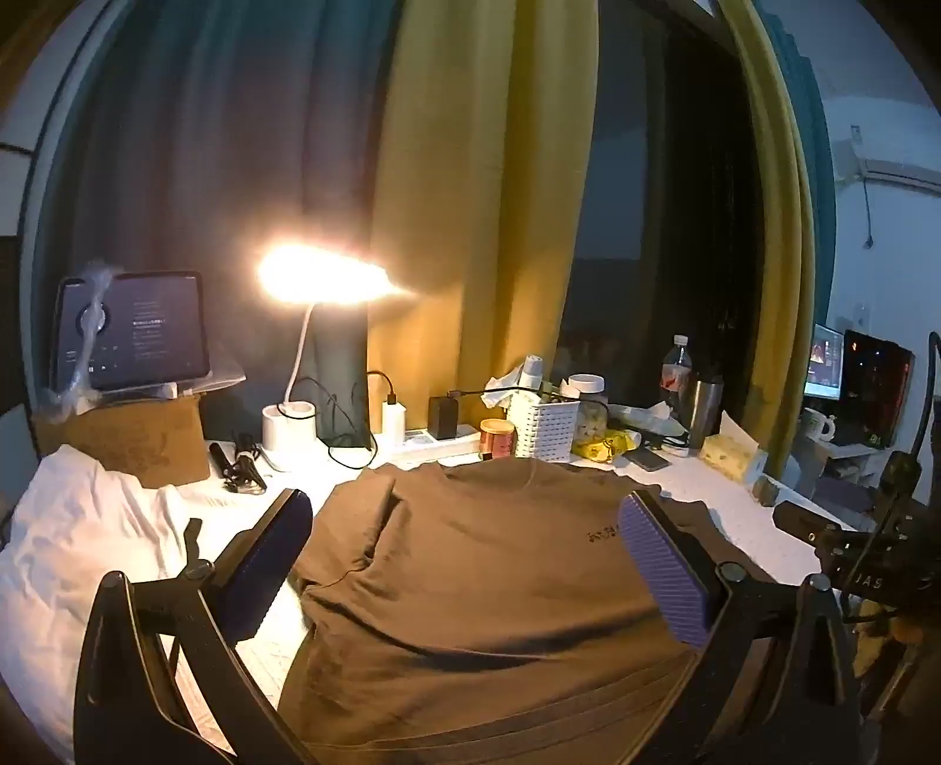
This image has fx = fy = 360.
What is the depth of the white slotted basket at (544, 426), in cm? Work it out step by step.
True size ≈ 10.4 cm
Edges: (512, 423), (573, 433)
Apparent size = √((573 - 512)² + (433 - 423)²) = 62 px
Distance from the camera = focal length · true size / apparent size = 360 · 10.4 / 62 = 60.4 cm
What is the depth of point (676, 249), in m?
0.962
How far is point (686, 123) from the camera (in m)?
0.777
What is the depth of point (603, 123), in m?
0.756
